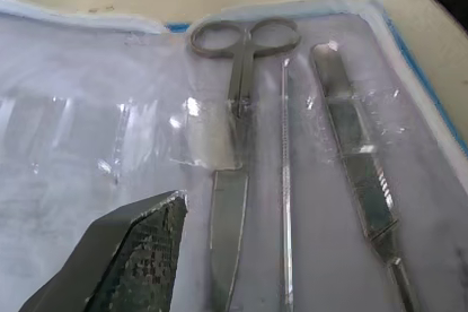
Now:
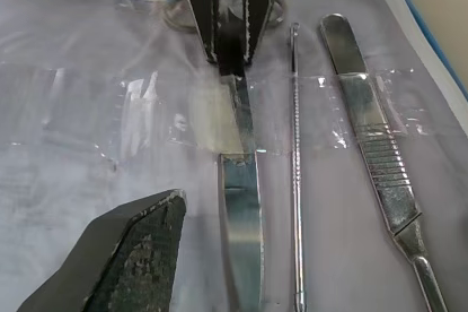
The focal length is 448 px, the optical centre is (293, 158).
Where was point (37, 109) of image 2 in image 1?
[50, 133]
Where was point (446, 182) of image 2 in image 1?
[421, 193]
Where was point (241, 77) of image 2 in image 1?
[236, 100]
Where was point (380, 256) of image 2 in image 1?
[358, 260]
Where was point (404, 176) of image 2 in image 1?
[383, 188]
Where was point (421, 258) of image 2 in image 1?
[395, 260]
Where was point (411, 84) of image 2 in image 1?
[393, 105]
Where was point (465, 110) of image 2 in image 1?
[443, 128]
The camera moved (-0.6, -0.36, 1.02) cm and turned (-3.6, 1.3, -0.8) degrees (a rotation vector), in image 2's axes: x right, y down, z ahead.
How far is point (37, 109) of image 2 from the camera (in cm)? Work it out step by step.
In image 1: (50, 133)
Lens distortion: small
Without the rotation = (50, 133) rotated by (3.6, -1.3, 0.8) degrees = (36, 101)
Parallax in y = 101 - 109 = -8 px, too small to triangulate
Depth by eye ~ 12.5 cm
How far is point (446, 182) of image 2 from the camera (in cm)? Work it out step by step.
In image 1: (421, 193)
Lens distortion: small
Without the rotation = (421, 193) rotated by (3.6, -1.3, 0.8) degrees = (409, 166)
Parallax in x = 409 - 446 = -37 px
Pixels from centre = 409 - 293 = 116 px
Depth = (focal length * move right - pixels from centre * move ahead) / parallax = (448 * (-0.6) - 116 * 1.02) / (-37) = (-268.8 - 118.32) / (-37) = -387.12 / (-37) = 10.5 cm
